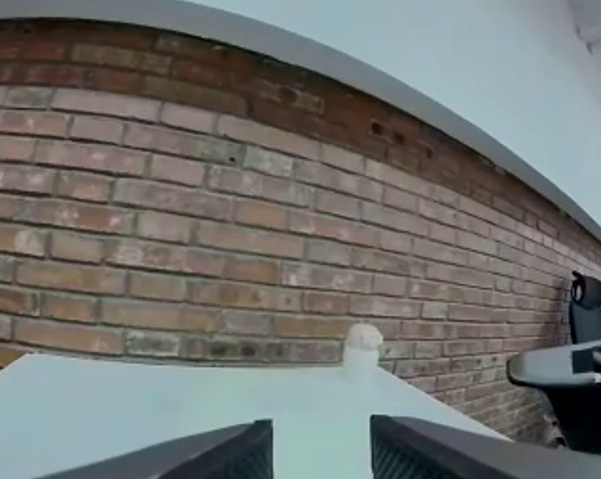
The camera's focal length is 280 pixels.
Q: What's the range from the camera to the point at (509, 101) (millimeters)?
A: 751
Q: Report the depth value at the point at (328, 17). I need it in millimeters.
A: 531
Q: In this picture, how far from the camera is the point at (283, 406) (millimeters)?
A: 424
